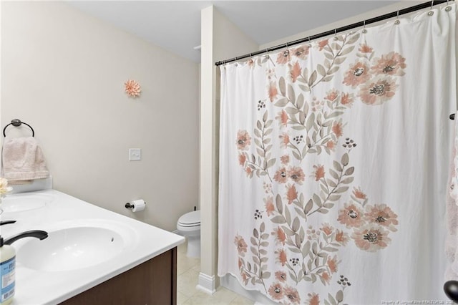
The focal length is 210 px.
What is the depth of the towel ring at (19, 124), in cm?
146.9
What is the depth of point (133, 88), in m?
2.133
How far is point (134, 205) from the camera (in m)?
2.131
